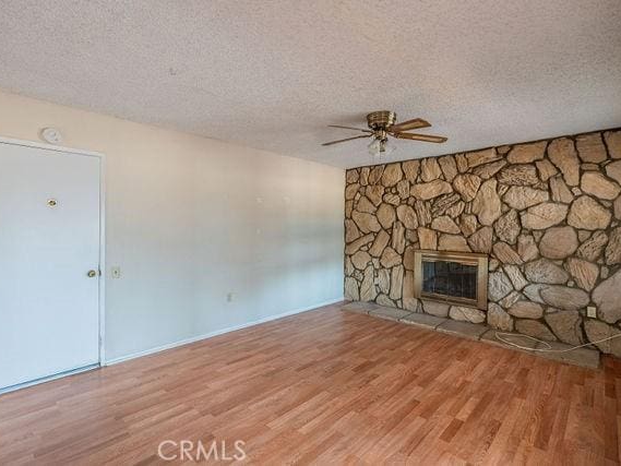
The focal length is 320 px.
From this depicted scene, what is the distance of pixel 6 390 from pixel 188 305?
1.62m

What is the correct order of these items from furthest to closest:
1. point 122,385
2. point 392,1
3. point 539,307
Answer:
point 539,307, point 122,385, point 392,1

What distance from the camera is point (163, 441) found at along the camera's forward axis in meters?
1.99

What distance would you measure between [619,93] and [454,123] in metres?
1.17

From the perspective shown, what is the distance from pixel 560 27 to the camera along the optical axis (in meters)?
1.72

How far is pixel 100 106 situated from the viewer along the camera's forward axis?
2.78 metres

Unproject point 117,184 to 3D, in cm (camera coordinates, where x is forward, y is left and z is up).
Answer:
(308, 191, 47)

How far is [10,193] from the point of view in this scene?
250 cm

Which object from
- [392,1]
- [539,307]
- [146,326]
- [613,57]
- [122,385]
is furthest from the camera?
[539,307]

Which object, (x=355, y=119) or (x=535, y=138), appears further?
(x=535, y=138)

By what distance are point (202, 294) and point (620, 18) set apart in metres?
3.98

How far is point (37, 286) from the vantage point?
264cm

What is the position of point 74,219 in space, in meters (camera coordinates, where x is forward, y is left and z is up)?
(2.82, 2.14, 0.12)

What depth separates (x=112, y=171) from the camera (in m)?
3.05

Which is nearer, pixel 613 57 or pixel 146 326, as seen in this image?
pixel 613 57

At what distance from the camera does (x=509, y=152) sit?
161 inches

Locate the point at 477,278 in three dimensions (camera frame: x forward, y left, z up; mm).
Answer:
(4368, -2225, -612)

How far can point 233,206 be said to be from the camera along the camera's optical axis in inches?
160

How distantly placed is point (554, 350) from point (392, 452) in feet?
8.65

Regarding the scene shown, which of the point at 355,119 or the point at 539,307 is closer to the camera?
the point at 355,119

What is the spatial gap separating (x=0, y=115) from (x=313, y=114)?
101 inches

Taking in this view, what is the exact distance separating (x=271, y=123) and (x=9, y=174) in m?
2.26

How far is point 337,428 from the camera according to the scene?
2169 mm
